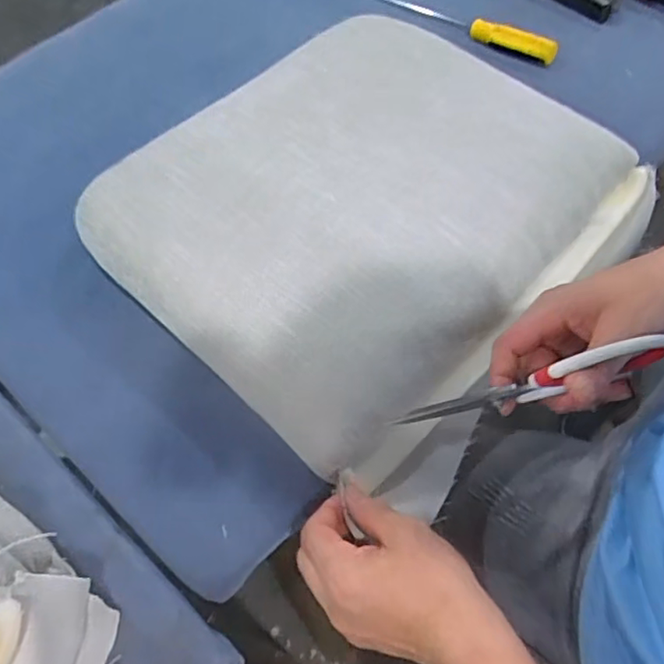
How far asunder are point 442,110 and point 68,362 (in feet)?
1.423

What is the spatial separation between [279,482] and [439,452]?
0.137 meters

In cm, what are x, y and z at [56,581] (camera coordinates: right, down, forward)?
(-14.2, 12.9, 31.4)

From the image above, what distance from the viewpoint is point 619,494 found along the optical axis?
433 millimetres

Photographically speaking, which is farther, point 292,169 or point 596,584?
point 292,169

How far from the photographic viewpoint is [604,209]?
0.566 meters

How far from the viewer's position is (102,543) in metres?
0.424

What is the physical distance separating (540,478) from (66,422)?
422 mm

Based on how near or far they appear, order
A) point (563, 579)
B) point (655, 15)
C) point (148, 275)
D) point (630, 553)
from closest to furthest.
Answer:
point (630, 553) → point (563, 579) → point (148, 275) → point (655, 15)

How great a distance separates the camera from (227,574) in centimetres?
45.8

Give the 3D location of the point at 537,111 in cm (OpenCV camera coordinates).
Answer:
(20.4, -21.9, 57.6)

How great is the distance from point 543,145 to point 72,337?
0.481 m

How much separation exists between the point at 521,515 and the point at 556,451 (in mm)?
78

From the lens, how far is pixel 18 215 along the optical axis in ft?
2.130

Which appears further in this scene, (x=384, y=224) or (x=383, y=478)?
(x=384, y=224)

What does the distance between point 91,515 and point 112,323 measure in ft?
0.619

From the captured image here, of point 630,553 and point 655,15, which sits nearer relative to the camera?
point 630,553

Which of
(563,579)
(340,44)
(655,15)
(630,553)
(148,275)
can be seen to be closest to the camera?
(630,553)

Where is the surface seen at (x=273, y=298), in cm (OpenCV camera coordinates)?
(-4.7, -2.7, 48.5)

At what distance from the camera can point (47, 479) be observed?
45.4 cm

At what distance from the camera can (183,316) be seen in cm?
49.5

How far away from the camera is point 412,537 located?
15.28 inches

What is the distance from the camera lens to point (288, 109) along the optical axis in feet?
1.962
